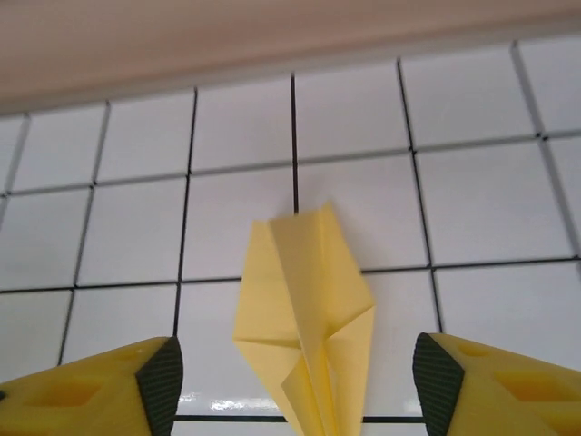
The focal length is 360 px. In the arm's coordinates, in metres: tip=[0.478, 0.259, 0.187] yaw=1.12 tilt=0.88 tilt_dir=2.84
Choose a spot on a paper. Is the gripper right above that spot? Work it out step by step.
Paper: at (303, 329)
Spot straight below the gripper: (340, 365)
Error right in the image: about -0.025 m
Error up in the image: about 0.024 m
Image right, in the arm's axes = (cos(yaw), sin(yaw)) = (cos(1.12), sin(1.12)) = (0.436, 0.900)
Image up, in the arm's axes = (-sin(yaw), cos(yaw)) = (-0.900, 0.436)
Move = error right * image right + error up * image up = -0.025 * (0.436, 0.900) + 0.024 * (-0.900, 0.436) = (-0.033, -0.012) m
New position = tip + move = (0.478, 0.259) + (-0.033, -0.012) = (0.445, 0.247) m
Distance to move = sqrt((-0.033)^2 + (-0.012)^2) = 0.035 m
Lined up (within 0.02 m)? 0.035 >= 0.02, so no
